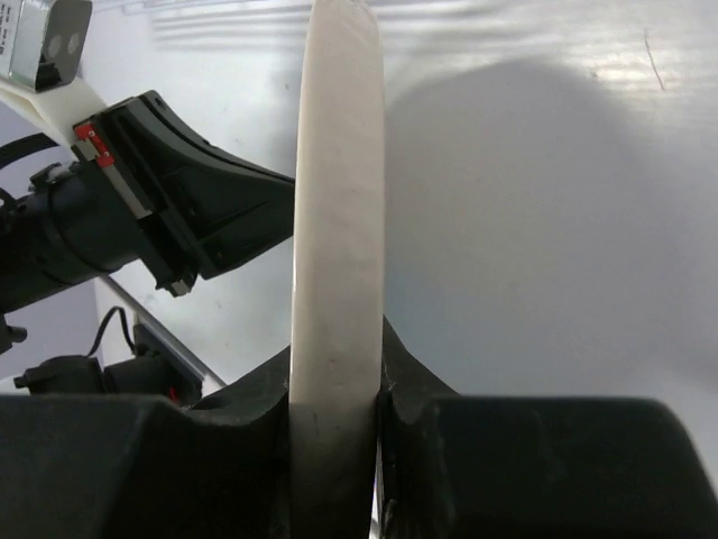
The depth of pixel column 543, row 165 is 18.0 centimetres.
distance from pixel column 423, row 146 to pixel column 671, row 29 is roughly 10.8 centimetres
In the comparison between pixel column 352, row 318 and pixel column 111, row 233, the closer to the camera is pixel column 352, row 318.
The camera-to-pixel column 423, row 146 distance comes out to 22.1 centimetres.
